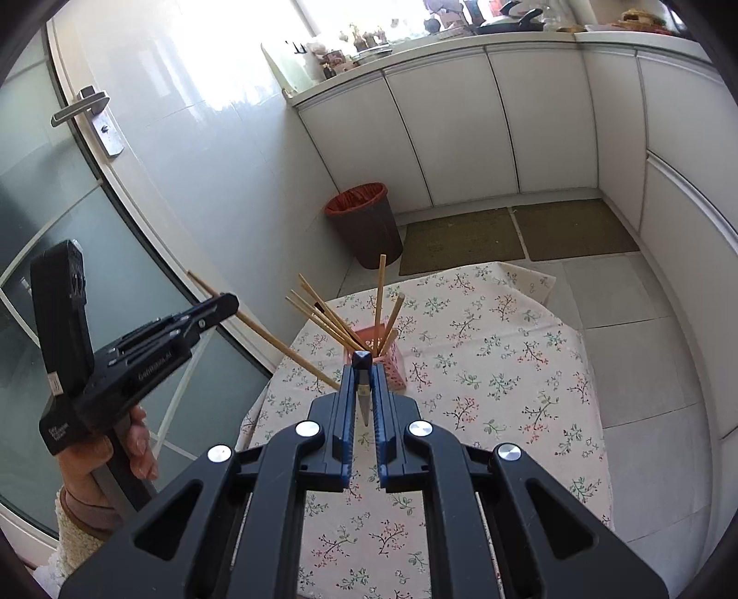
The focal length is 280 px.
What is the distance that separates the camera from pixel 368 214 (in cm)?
101.2

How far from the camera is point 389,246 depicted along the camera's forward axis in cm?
114.3

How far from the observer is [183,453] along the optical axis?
1.238 ft

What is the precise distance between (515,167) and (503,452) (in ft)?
4.05

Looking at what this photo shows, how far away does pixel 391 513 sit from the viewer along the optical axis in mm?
325

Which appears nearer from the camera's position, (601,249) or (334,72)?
(601,249)

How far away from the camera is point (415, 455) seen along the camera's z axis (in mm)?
70

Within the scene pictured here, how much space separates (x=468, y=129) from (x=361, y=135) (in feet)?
1.42

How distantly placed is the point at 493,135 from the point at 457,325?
2.817ft

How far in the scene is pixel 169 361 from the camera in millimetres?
129

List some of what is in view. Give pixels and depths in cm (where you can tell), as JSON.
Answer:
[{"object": "glass door", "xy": [69, 193]}, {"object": "black chopstick", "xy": [362, 359], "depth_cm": 12.8}, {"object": "pink holder", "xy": [392, 356], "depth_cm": 43.4}]

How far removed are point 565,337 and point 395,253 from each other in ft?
2.83

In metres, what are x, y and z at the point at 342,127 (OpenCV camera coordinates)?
(-0.093, -0.734, 1.012)

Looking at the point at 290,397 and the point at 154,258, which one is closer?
the point at 154,258

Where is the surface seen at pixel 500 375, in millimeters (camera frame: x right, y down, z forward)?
(218, 114, 412)

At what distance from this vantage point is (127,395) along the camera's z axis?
4.11 inches

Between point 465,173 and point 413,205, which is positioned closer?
point 465,173

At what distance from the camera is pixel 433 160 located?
3.419 feet
